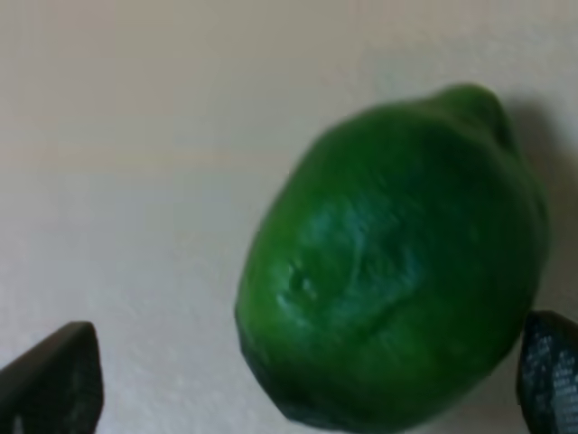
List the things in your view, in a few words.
A green lime-like fruit, two dark gripper tips

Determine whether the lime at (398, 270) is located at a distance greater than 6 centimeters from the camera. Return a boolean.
true

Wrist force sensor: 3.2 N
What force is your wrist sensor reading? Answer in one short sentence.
My wrist force sensor reads 3.2 N.

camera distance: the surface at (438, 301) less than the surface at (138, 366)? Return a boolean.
true

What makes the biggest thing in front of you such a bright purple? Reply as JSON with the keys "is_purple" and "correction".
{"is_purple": false, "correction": "It is green, not purple."}

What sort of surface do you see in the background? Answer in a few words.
A plain, pale surface

